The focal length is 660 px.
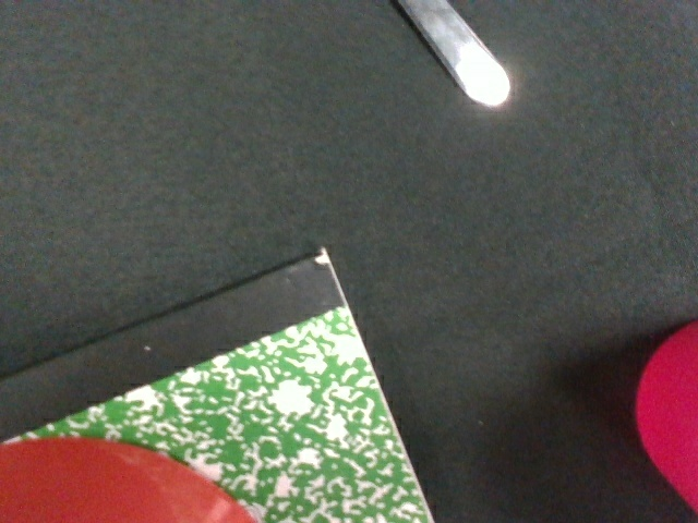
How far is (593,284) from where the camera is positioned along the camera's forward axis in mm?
207

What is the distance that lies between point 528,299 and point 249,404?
92 millimetres

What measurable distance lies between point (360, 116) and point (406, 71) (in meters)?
0.02

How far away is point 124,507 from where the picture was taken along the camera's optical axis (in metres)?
0.19

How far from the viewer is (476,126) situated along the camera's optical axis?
0.21 metres

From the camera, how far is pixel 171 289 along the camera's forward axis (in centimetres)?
20.8

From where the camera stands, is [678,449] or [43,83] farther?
[43,83]

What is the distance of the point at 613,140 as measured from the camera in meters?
0.21

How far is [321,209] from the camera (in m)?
0.21

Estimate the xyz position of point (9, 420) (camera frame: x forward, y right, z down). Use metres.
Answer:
(0.200, -0.102, 0.047)

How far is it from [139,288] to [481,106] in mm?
121

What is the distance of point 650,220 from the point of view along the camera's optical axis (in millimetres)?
207

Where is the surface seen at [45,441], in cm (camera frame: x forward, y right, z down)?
(19.7, -9.0, 5.3)

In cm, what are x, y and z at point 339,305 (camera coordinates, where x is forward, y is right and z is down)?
(19.9, -0.3, 1.3)

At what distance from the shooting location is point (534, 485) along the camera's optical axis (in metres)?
0.21

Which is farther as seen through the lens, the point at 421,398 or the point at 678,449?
the point at 421,398

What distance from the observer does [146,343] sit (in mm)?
200

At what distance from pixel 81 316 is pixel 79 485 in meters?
0.05

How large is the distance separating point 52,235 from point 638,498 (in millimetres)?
199

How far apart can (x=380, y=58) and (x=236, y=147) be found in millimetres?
53
